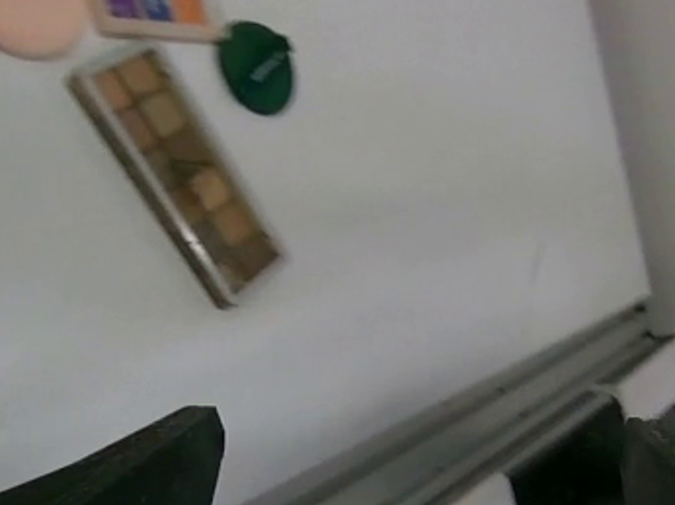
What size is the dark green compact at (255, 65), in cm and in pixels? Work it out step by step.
Actual size ≈ 5.2 cm
Edge pixels: (255, 22), (255, 114)
Size in pixels = 114 - 22 = 92 px
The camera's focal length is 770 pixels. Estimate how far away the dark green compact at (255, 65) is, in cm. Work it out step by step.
Depth = focal length × actual size / size in pixels = 770 × 5.2 / 92 = 43.5 cm
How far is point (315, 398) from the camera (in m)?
0.438
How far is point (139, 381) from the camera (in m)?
0.353
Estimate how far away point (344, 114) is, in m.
0.483
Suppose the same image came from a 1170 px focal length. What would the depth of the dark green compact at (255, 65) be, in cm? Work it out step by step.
Depth = focal length × actual size / size in pixels = 1170 × 5.2 / 92 = 66.1 cm
